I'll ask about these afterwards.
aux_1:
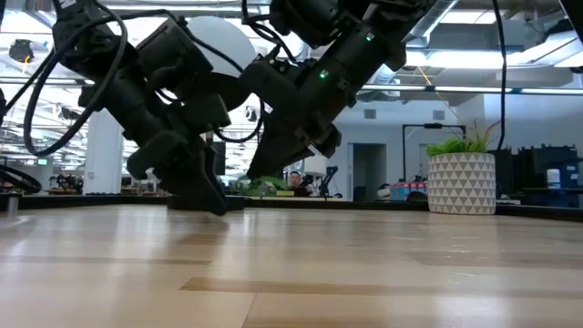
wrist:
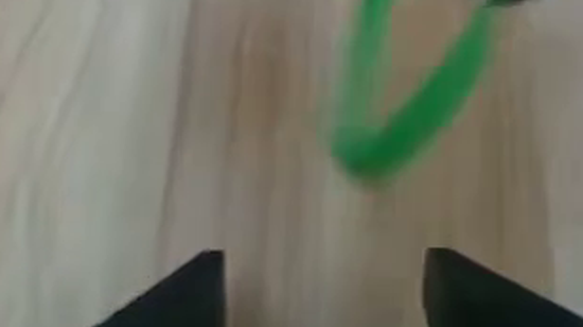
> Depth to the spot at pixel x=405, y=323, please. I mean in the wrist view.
Looks like 5 inches.
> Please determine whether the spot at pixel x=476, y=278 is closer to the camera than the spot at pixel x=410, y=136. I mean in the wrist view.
Yes.
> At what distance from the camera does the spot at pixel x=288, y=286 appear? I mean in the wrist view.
5 inches.
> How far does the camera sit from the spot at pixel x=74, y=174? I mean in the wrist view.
The spot at pixel x=74, y=174 sits about 5 inches away.
